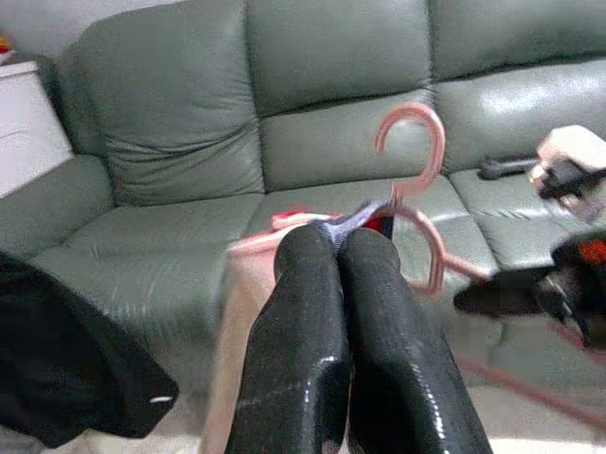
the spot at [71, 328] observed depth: 54.6 centimetres
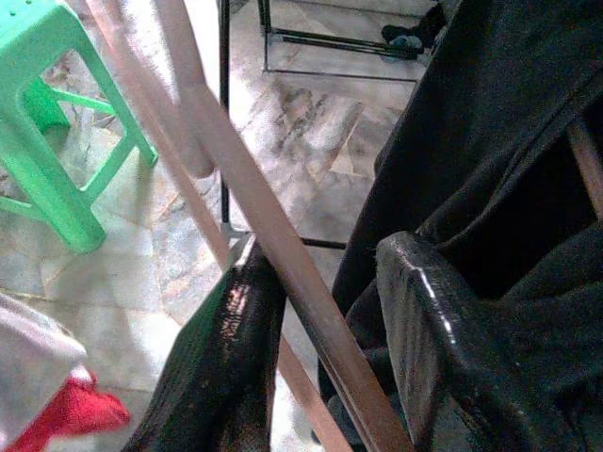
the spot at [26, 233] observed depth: 82.0 centimetres
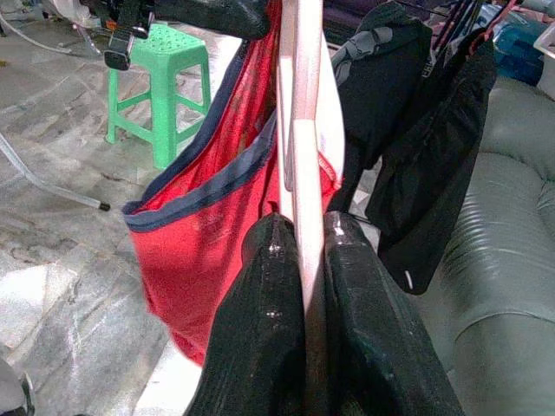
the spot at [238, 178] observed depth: 21.6 centimetres
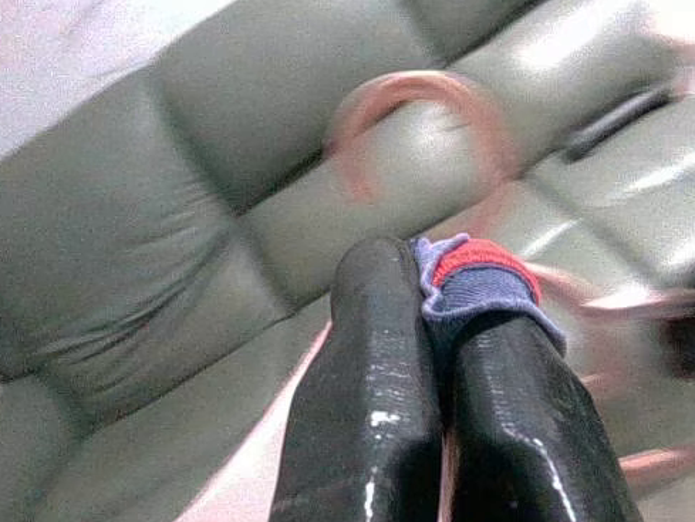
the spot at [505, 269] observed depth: 7.7 centimetres
